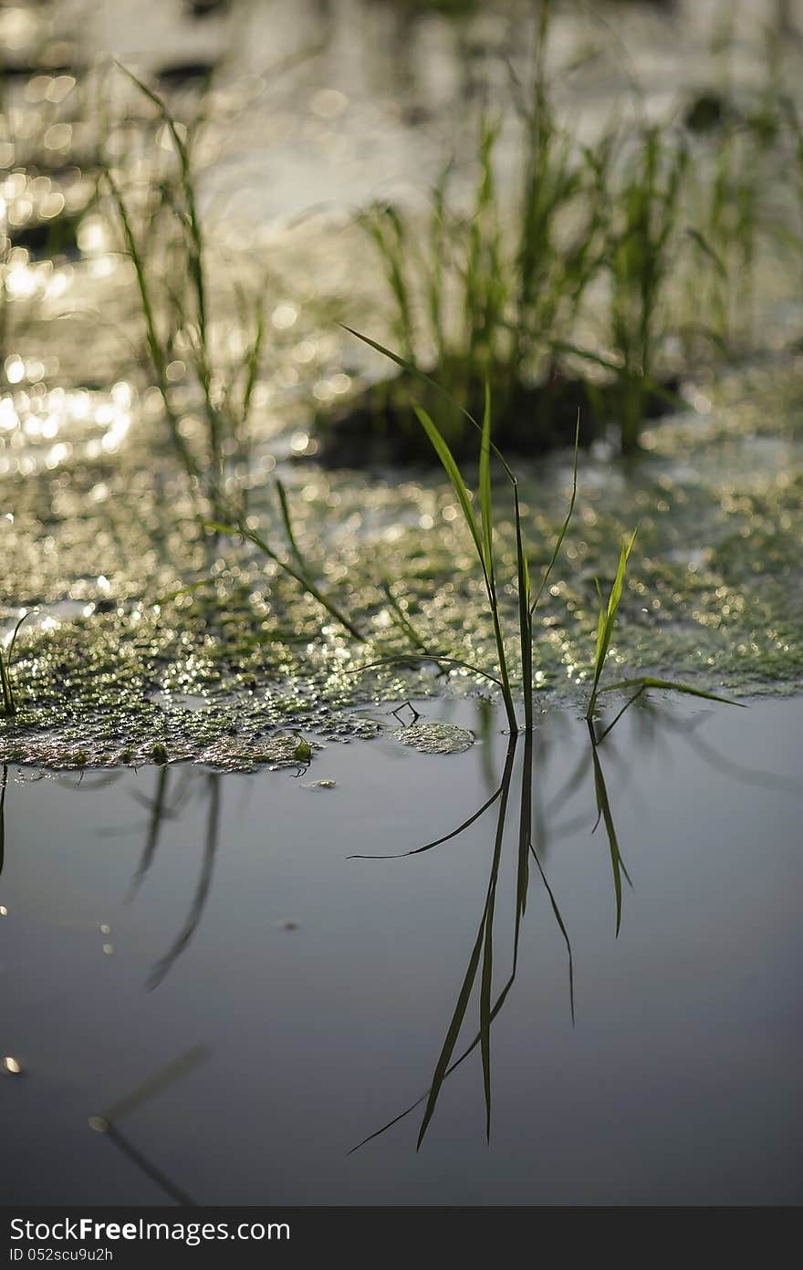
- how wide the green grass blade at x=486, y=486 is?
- It measures about 0.6 cm.
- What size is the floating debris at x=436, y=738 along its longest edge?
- 4.9 cm end to end.
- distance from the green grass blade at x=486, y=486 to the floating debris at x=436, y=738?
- Estimated: 16.0 cm.
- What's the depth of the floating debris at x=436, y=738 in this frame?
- 119.6 cm or so.
